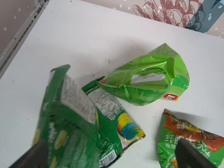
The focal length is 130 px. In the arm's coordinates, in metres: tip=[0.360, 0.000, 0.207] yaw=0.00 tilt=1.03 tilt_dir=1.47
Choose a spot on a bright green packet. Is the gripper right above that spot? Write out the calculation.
Bright green packet: at (145, 79)
Going straight down, the gripper lands at: (93, 153)
Error right in the image ≈ 0.076 m
Error up in the image ≈ 0.100 m
Image right, in the arm's axes = (cos(yaw), sin(yaw)) = (cos(0.00), sin(0.00)) = (1.000, 0.000)
Image up, in the arm's axes = (-sin(yaw), cos(yaw)) = (0.000, 1.000)
Move = error right * image right + error up * image up = 0.076 * (1.000, 0.000) + 0.100 * (0.000, 1.000) = (0.076, 0.100) m
Target = tip + move = (0.360, 0.000) + (0.076, 0.100) = (0.436, 0.100) m
Distance to move = sqrt(0.076^2 + 0.100^2) = 0.126 m
Lined up (within 0.02 m)? 0.126 >= 0.02, so no
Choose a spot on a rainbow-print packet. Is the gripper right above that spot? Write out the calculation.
Rainbow-print packet: at (113, 124)
Going straight down, the gripper lands at: (93, 153)
Error right in the image ≈ 0.032 m
Error up in the image ≈ 0.044 m
Image right, in the arm's axes = (cos(yaw), sin(yaw)) = (cos(0.00), sin(0.00)) = (1.000, 0.000)
Image up, in the arm's axes = (-sin(yaw), cos(yaw)) = (0.000, 1.000)
Move = error right * image right + error up * image up = 0.032 * (1.000, 0.000) + 0.044 * (0.000, 1.000) = (0.032, 0.044) m
Target = tip + move = (0.360, 0.000) + (0.032, 0.044) = (0.392, 0.044) m
Distance to move = sqrt(0.032^2 + 0.044^2) = 0.054 m
Lined up (within 0.02 m)? 0.054 >= 0.02, so no
